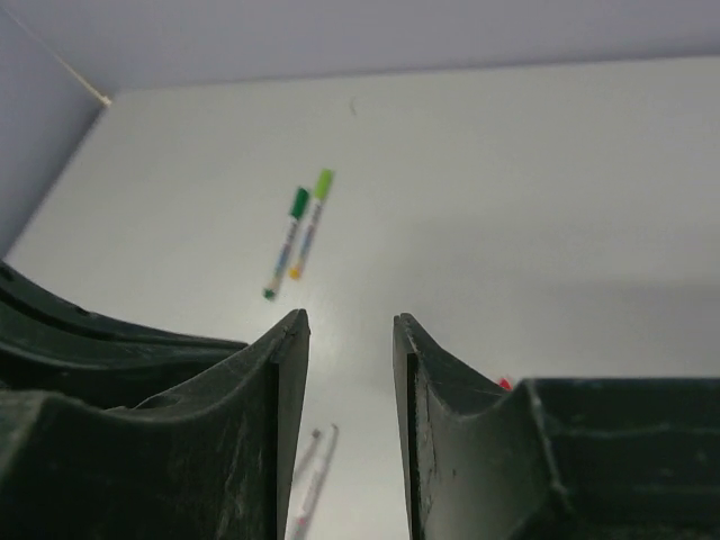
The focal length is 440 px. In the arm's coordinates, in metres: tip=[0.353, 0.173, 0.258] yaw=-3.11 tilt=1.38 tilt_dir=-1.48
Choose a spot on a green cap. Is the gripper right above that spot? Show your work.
Green cap: pixel (300, 199)
Going straight down, the gripper lands at: (454, 427)
Gap right in the image ≈ -0.155 m
Gap up in the image ≈ 0.260 m
Image right, in the arm's axes = (cos(yaw), sin(yaw)) = (cos(-3.11), sin(-3.11)) = (-1.000, -0.032)
Image up, in the arm's axes = (-sin(yaw), cos(yaw)) = (0.032, -1.000)
Move = gap right · image right + gap up · image up = -0.155 · (-1.000, -0.032) + 0.260 · (0.032, -1.000) = (0.163, -0.255) m
Goal = tip + move = (0.353, 0.173) + (0.163, -0.255) = (0.516, -0.082) m
Length of the move = √(0.163² + (-0.255)²) = 0.303 m
Lined up (within 0.02 m)? 0.303 ≥ 0.02, so no
